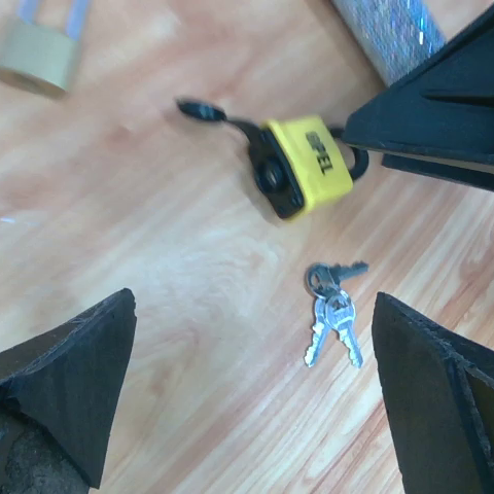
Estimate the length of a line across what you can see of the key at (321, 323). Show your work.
True size ≈ 3.2 cm
Opposite edges: (314, 363), (326, 302)
Size in the image = √((326 − 314)² + (363 − 302)²) = 62 px
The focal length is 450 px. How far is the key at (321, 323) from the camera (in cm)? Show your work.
Depth = focal length × true size / size in the image = 450 × 3.2 / 62 = 23.2 cm
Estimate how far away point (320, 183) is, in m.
0.21
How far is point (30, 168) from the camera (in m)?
0.20
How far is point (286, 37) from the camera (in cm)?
25.7
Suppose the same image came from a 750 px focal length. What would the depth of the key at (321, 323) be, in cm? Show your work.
Depth = focal length × true size / size in the image = 750 × 3.2 / 62 = 38.7 cm
